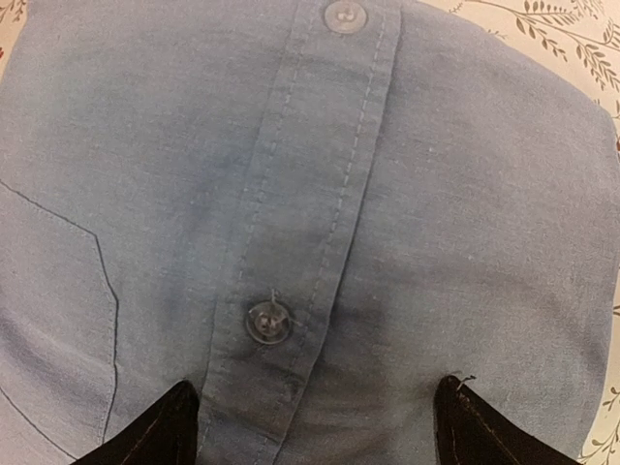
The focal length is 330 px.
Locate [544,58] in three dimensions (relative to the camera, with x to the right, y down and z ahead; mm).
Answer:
(114, -84, 118)

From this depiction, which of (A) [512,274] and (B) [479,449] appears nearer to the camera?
(B) [479,449]

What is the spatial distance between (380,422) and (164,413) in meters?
0.06

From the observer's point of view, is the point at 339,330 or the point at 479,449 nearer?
the point at 479,449

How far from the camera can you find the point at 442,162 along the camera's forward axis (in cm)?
9.3

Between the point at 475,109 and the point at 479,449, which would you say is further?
the point at 475,109

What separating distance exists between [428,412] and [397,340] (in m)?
0.03

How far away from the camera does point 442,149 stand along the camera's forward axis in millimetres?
93

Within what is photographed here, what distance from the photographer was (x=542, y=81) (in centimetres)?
9.7

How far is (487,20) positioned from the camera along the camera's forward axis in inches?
4.66

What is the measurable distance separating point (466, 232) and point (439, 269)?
0.01 metres

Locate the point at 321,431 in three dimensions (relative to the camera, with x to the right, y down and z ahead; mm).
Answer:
(3, 62, 89)

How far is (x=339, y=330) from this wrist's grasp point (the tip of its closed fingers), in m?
0.03

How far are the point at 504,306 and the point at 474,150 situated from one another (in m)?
0.05

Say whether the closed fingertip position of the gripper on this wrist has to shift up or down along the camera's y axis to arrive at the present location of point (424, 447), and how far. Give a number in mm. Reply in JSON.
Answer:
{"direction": "down", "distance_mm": 20}

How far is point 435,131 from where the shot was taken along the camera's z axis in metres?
0.09

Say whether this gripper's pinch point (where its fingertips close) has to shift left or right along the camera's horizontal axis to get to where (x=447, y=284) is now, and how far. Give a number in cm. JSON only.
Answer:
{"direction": "right", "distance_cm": 3.9}

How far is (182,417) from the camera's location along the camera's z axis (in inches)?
3.24

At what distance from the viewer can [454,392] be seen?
81 millimetres

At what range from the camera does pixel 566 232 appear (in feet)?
0.31

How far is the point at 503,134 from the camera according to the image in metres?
0.09

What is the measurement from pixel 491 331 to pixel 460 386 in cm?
2.1

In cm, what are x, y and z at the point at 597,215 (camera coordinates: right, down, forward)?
(11.3, -0.6, 9.7)

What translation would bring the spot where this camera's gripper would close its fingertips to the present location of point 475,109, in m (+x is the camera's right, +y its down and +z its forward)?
(0.052, -0.092, 0.001)

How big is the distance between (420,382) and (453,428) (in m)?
0.02
